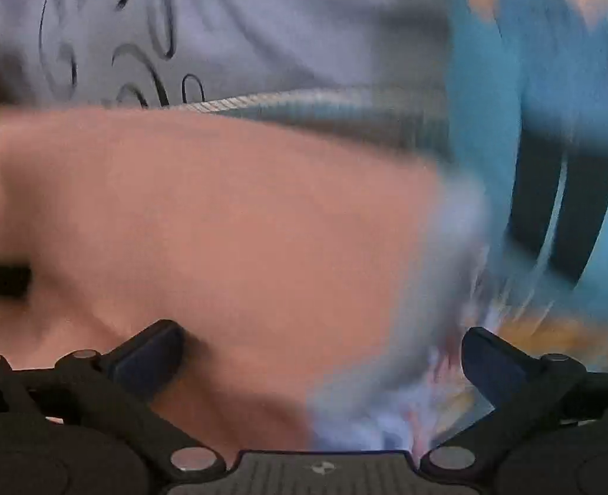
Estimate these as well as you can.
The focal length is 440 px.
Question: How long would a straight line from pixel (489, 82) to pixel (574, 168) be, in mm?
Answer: 66 mm.

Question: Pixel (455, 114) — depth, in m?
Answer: 0.243 m.

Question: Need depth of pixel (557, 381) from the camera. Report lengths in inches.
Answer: 2.9 in.

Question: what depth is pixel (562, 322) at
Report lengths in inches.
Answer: 8.4 in.

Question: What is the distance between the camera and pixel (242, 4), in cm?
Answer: 32.2 cm.

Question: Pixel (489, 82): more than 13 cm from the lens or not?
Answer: Yes.

